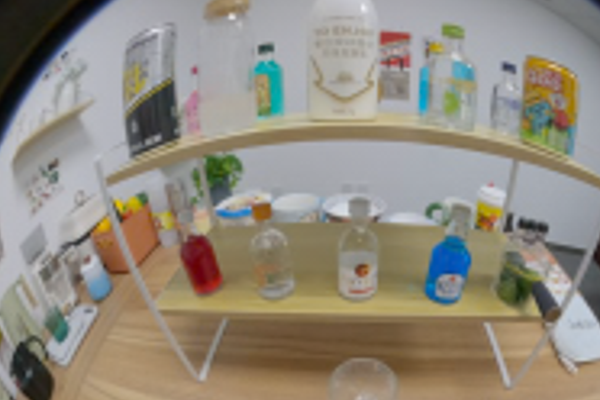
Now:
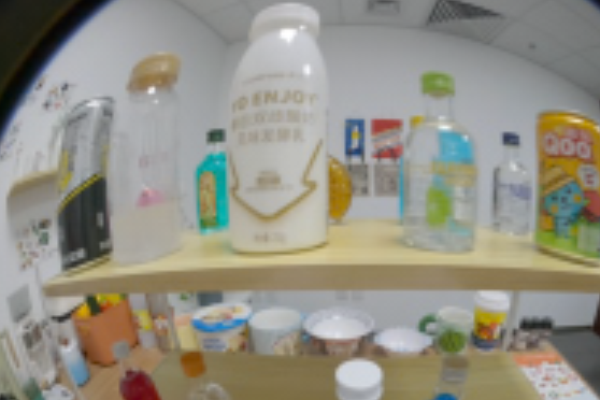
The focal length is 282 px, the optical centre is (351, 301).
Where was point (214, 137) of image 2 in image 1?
[264, 49]
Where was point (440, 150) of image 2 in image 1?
[452, 71]
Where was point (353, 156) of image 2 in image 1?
hidden
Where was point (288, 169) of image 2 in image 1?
[358, 72]
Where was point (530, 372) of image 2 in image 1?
hidden
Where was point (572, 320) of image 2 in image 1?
[572, 241]
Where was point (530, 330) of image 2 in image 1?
[527, 229]
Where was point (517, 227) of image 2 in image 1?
[510, 128]
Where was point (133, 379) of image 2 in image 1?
[195, 240]
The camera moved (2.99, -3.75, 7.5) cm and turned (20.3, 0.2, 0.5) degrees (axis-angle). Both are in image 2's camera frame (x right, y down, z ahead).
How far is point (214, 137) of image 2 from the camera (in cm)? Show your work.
Match in image 1: (264, 49)
Lens distortion: too large to triangulate
Depth by eye ≈ 20.7 cm
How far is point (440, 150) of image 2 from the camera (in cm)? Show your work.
Match in image 1: (452, 71)
Lens distortion: too large to triangulate
Depth by eye ≈ 11.1 cm
